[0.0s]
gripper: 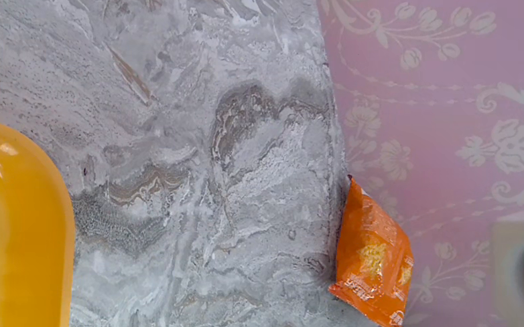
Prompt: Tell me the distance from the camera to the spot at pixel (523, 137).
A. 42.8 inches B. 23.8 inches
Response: B

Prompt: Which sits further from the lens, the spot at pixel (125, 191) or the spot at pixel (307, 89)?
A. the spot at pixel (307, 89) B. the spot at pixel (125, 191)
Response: A

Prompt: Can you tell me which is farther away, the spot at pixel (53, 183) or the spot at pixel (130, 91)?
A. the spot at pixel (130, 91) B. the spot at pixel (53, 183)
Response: A

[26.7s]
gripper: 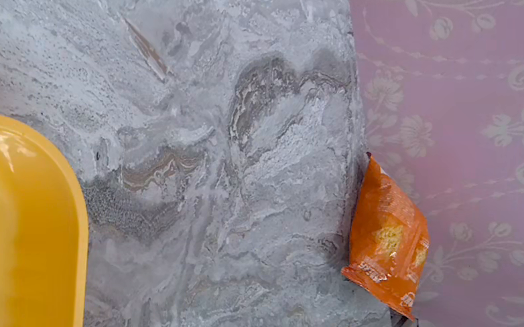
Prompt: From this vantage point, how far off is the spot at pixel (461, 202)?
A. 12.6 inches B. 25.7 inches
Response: B

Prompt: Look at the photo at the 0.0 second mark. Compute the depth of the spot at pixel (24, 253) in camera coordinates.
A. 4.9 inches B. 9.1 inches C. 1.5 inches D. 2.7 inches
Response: B

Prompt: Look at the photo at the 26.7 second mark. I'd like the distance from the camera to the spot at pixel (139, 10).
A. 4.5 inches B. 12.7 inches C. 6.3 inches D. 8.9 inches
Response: B

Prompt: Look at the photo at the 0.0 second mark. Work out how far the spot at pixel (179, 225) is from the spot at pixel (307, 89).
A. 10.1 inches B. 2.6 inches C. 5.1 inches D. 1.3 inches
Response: A

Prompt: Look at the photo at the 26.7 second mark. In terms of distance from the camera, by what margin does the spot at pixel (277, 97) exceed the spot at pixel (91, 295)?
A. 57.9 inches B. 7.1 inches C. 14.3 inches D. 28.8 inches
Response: B

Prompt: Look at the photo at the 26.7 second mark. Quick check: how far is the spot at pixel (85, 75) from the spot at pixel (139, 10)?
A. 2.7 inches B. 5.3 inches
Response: A

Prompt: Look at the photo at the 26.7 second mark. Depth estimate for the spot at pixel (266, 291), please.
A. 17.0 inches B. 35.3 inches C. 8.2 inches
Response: A

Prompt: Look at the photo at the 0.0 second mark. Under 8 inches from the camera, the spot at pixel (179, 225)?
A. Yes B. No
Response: B

